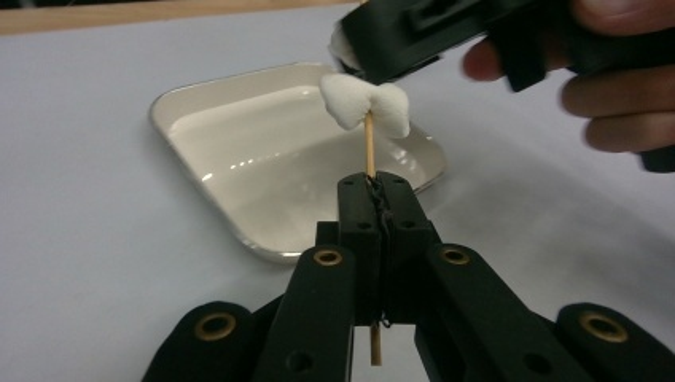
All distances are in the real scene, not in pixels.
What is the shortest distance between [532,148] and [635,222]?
0.089 meters

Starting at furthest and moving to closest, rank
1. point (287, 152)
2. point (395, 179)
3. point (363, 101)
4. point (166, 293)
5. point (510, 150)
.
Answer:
point (510, 150) > point (287, 152) > point (166, 293) > point (363, 101) > point (395, 179)

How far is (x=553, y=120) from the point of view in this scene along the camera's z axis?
33.7 centimetres

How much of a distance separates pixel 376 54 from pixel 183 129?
0.165m

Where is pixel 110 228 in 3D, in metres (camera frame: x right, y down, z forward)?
(-0.112, 0.018, 0.169)

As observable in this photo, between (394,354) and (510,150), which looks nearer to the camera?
(394,354)

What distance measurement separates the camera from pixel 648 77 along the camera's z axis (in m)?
0.131

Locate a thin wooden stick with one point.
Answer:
[368,148]

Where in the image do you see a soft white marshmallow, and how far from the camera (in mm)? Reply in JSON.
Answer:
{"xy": [363, 104], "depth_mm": 131}

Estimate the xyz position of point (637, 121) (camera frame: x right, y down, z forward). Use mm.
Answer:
(124, -29, 142)

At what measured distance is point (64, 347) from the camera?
0.131 metres

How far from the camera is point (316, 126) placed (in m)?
0.254

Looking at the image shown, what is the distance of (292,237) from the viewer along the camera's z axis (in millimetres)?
183

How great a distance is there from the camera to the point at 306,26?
1.233 feet

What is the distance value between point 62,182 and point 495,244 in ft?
0.812

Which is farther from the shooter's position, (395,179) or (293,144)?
(293,144)

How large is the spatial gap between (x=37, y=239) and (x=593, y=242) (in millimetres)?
316

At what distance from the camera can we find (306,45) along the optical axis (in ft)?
1.137

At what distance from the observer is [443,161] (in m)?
0.229
